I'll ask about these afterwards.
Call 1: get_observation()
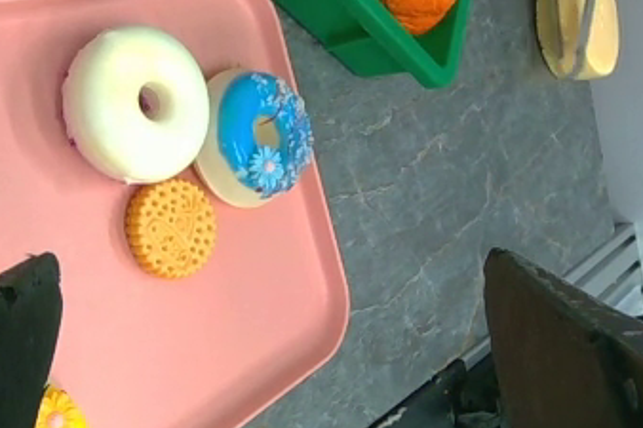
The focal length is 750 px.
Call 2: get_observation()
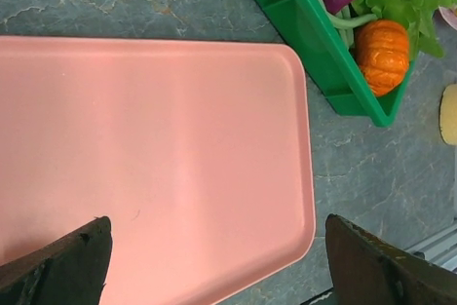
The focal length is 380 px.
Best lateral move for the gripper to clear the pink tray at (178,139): right.
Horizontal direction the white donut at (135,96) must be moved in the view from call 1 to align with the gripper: right.
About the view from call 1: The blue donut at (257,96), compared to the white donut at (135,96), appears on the right side in the image.
